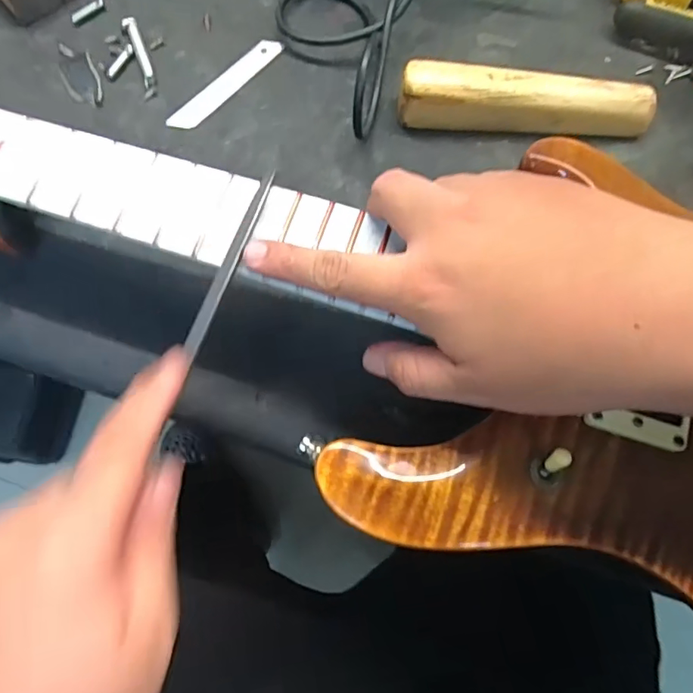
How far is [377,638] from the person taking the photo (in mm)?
519

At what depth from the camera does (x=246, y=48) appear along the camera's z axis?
15.49 inches

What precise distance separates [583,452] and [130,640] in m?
0.205

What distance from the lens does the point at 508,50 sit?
15.34 inches

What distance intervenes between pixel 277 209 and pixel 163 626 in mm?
196

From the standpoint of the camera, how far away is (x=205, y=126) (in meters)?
0.370

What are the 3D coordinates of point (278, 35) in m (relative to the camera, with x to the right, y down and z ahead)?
(-0.051, -0.235, 0.391)

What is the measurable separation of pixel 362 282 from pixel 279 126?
204mm

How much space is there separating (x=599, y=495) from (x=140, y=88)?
15.65 inches

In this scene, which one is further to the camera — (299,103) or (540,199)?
(299,103)

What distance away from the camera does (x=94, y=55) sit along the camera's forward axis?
1.275 feet

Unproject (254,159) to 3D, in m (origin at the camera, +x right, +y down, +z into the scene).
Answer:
(-0.064, -0.131, 0.362)

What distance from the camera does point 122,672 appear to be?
179 mm

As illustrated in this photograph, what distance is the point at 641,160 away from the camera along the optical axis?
36.7cm

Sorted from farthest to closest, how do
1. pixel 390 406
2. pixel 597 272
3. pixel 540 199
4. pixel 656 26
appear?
pixel 656 26 > pixel 390 406 > pixel 540 199 > pixel 597 272

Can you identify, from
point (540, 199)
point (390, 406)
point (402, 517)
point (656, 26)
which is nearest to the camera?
point (540, 199)

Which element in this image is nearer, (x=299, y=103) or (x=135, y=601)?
(x=135, y=601)

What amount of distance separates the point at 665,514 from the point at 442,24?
369 mm

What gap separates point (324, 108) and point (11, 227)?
0.726 ft

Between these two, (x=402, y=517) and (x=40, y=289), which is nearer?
(x=402, y=517)

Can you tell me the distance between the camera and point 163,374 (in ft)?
0.745

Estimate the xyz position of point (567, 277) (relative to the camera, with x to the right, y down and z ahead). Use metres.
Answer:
(0.079, -0.025, 0.186)

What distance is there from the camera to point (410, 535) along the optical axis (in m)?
0.239
